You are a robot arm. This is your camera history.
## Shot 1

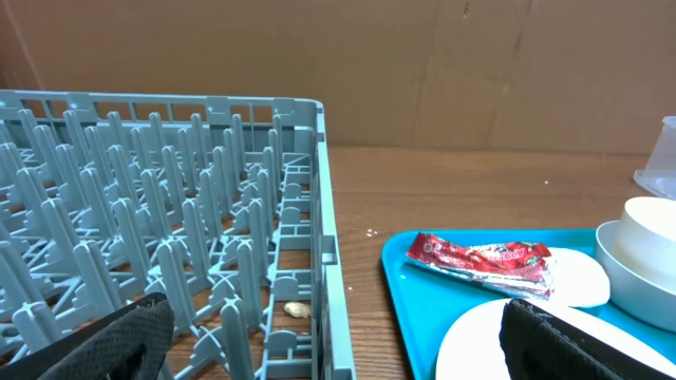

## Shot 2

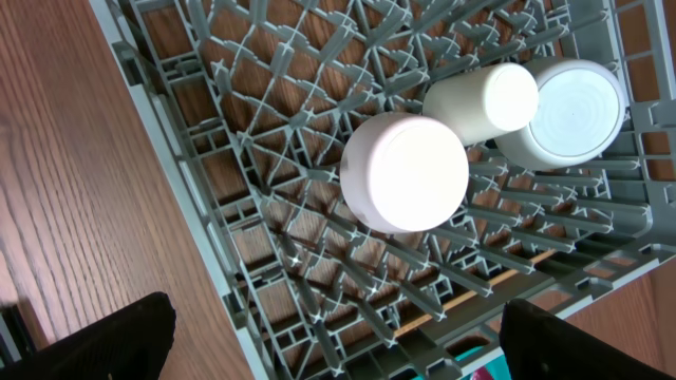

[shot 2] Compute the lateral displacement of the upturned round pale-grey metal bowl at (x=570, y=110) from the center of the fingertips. right 21.8 cm
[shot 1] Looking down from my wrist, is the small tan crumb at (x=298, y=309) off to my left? yes
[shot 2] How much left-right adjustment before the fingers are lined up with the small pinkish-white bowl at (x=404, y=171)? right 5.5 cm
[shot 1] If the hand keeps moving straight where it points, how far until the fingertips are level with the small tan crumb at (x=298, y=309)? 14.5 cm
